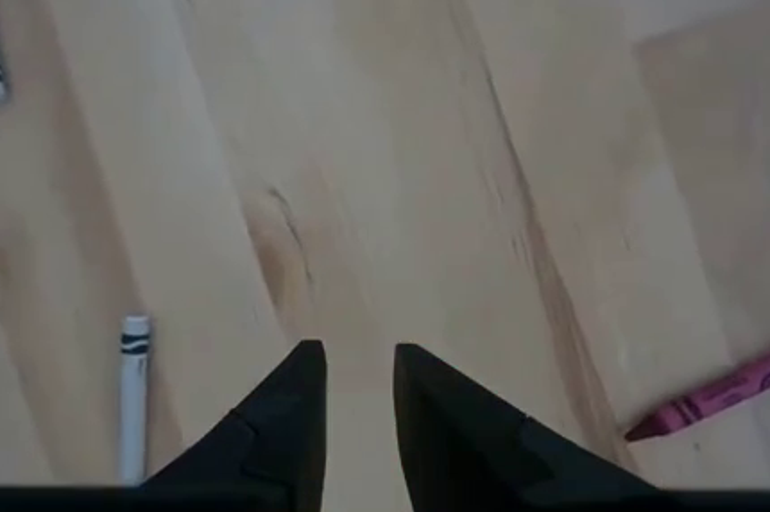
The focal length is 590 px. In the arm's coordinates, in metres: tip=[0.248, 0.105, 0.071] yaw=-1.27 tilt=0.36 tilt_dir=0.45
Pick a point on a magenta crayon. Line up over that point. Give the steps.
Magenta crayon: at (760, 375)
Where the gripper would land: (355, 316)
Offset right in the picture ~ 0.132 m
Offset up in the picture ~ -0.019 m
Picture right, in the arm's axes = (cos(yaw), sin(yaw)) = (cos(-1.27), sin(-1.27)) = (0.296, -0.955)
Picture up, in the arm's axes = (-sin(yaw), cos(yaw)) = (0.955, 0.296)
Move = offset right * picture right + offset up * picture up = 0.132 * (0.296, -0.955) + (-0.019) * (0.955, 0.296) = (0.021, -0.132) m
Target = tip + move = (0.248, 0.105) + (0.021, -0.132) = (0.269, -0.027) m
Distance to move = sqrt(0.021**2 + (-0.132)**2) = 0.134 m
Lined up already (within 0.02 m)? 0.134 >= 0.02, so no
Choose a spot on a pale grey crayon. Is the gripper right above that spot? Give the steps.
Pale grey crayon: at (135, 391)
Where the gripper would land: (355, 316)
Offset right in the picture ~ -0.073 m
Offset up in the picture ~ -0.025 m
Picture right, in the arm's axes = (cos(yaw), sin(yaw)) = (cos(-1.27), sin(-1.27)) = (0.296, -0.955)
Picture up, in the arm's axes = (-sin(yaw), cos(yaw)) = (0.955, 0.296)
Move = offset right * picture right + offset up * picture up = -0.073 * (0.296, -0.955) + (-0.025) * (0.955, 0.296) = (-0.045, 0.062) m
Target = tip + move = (0.248, 0.105) + (-0.045, 0.062) = (0.203, 0.167) m
Distance to move = sqrt((-0.045)**2 + 0.062**2) = 0.077 m
Lined up (within 0.02 m)? 0.077 >= 0.02, so no
